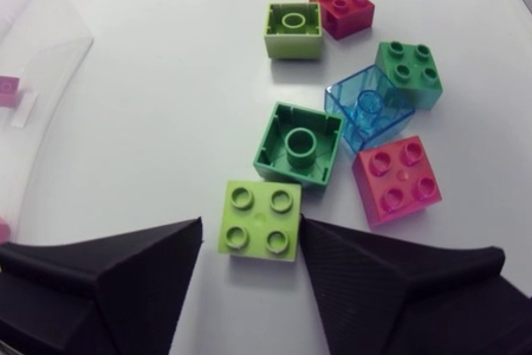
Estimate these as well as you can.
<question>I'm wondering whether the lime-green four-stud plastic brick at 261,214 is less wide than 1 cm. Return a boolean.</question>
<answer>false</answer>
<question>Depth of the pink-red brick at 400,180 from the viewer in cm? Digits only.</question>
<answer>9.9</answer>
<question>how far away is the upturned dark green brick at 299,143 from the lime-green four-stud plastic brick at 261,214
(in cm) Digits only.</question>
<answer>3.7</answer>
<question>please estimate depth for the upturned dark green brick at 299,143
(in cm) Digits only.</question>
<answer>11.9</answer>
